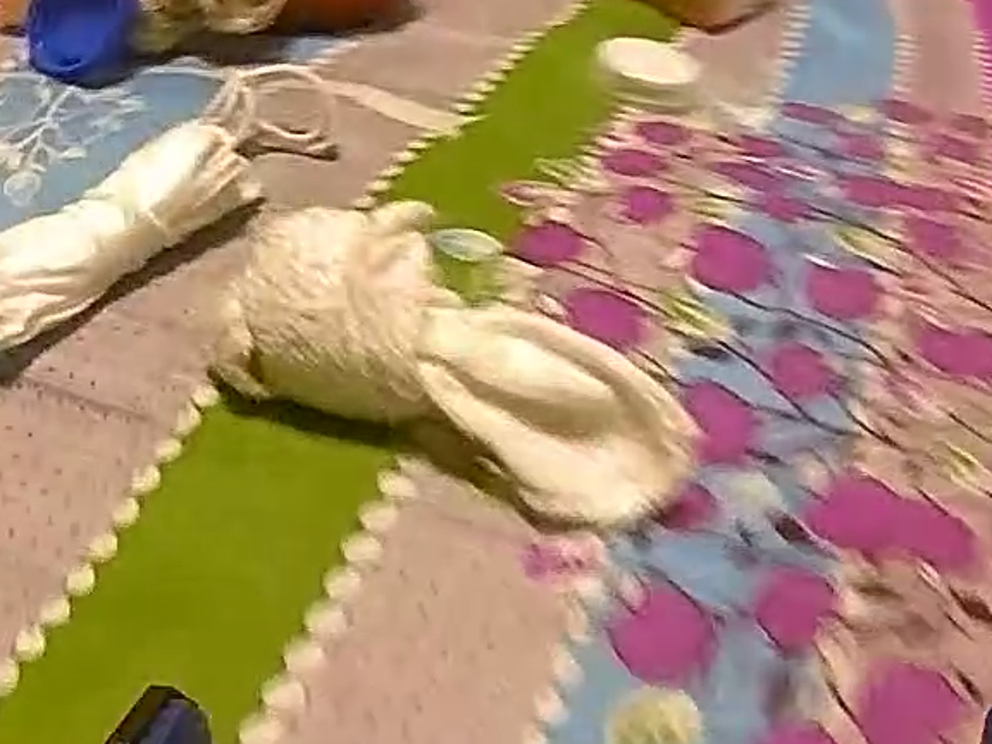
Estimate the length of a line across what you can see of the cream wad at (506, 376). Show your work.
Real size ~ 10.2 cm
Edges: (249, 263), (690, 457)
Size in pixels = sqrt((690 - 249)**2 + (457 - 263)**2) = 482 px
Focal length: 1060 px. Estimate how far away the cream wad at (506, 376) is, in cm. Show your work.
Distance from the camera = focal length * real size / size in pixels = 1060 * 10.2 / 482 = 22.4 cm
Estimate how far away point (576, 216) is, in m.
0.29
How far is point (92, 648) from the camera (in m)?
0.17
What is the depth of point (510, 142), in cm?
31.8
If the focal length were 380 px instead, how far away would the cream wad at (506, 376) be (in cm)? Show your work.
Distance from the camera = focal length * real size / size in pixels = 380 * 10.2 / 482 = 8.0 cm
